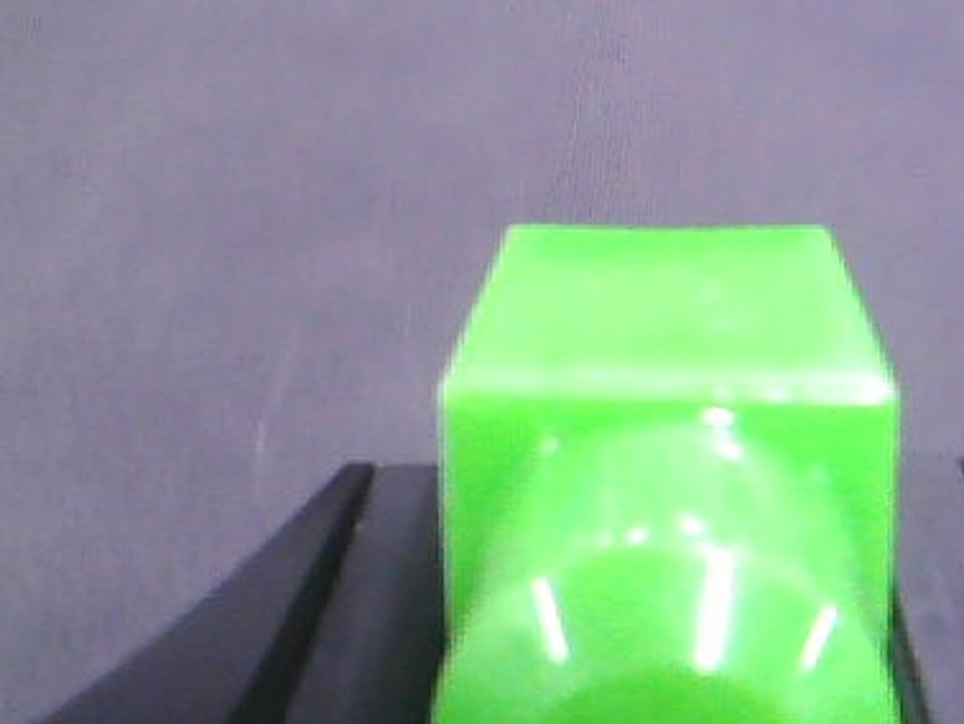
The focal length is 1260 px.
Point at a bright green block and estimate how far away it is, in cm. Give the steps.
Position in the image: (669, 409)
Edge pixels: (445, 540), (891, 540)
Size in the image = 891 - 445 = 446 px
Real size ≈ 3.2 cm
Depth = focal length × real size / size in the image = 1260 × 3.2 / 446 = 9.0 cm
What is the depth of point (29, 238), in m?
0.437
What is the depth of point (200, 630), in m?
0.088
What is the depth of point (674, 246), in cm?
12.0
